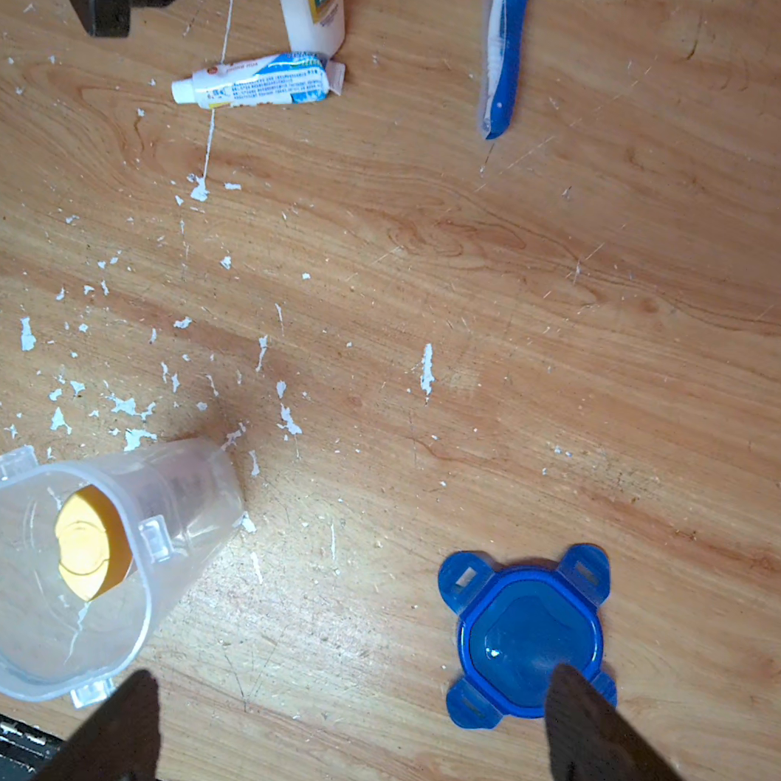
Distance from the claw tips to the toothpaste tube seen at (283,77) is estimated at 30.2 cm.
In this image, the blue lid sits on the gripper's right.
For the TCP to aim directly at the white bottle seen at (318,37), the required in-plane correction is 2.3 cm left and 13.9 cm up.
The along-axis distance from the fingertips to the blue lid works out to 15.4 cm.
The approach depth from the fingertips to the white bottle seen at (318,37) is about 27.8 cm.
